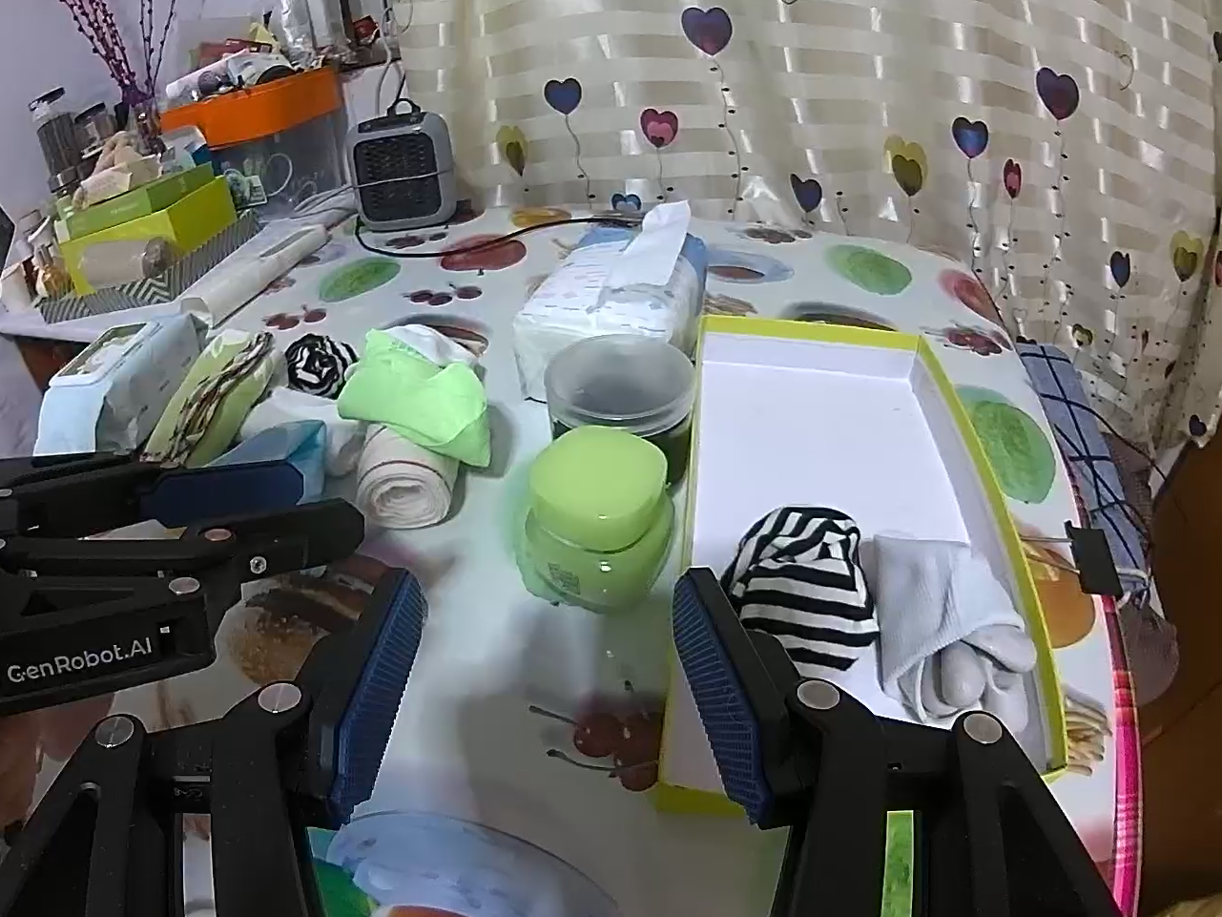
Question: When swapping the lime-lidded jar at (597, 520) and the black-and-white striped sock at (808, 597), which object travels toward the left of the frame: the black-and-white striped sock at (808, 597) or the lime-lidded jar at (597, 520)? Answer in JSON.
Answer: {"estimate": "the black-and-white striped sock"}

Question: From the viewpoint of someone looking out from the camera, is the green cloth at (423, 400) on their left or right? Answer in JSON.
Answer: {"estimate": "left"}

